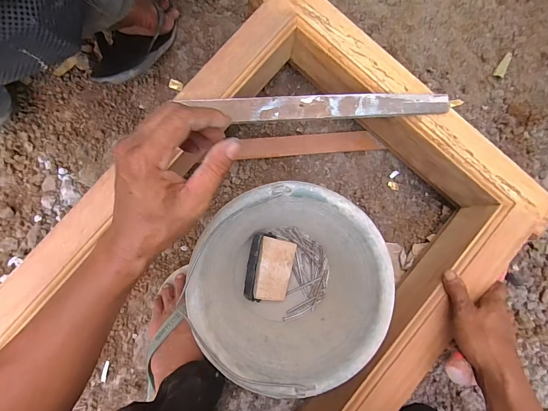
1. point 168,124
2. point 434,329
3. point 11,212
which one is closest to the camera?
point 168,124

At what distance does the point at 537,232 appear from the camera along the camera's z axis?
45.5cm

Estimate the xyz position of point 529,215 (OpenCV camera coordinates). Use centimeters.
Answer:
(35.8, 1.4, 44.9)

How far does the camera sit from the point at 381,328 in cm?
40.5

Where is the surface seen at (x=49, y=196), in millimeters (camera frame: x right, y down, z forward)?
(-380, -15, 541)

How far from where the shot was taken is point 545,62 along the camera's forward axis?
63.9 cm

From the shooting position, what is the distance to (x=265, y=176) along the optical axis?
57.8cm

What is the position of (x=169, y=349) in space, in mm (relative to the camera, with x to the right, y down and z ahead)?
(-156, 215, 478)

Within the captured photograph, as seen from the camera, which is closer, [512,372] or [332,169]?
[512,372]

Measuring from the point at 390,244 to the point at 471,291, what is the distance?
0.164 meters

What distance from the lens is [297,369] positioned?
0.422 metres

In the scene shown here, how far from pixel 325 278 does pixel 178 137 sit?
0.386 metres

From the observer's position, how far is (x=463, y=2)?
0.615 meters

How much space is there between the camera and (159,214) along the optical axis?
256mm

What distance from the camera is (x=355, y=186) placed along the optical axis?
0.583 m

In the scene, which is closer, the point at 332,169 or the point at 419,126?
the point at 419,126

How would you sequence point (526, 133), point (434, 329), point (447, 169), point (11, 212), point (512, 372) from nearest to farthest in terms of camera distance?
point (512, 372)
point (434, 329)
point (447, 169)
point (11, 212)
point (526, 133)

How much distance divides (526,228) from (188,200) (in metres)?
0.465

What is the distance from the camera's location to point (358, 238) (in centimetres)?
43.7

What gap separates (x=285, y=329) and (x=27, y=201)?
0.484m

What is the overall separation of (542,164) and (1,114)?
94.2cm

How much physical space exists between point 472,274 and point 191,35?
59.4cm

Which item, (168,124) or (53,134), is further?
(53,134)
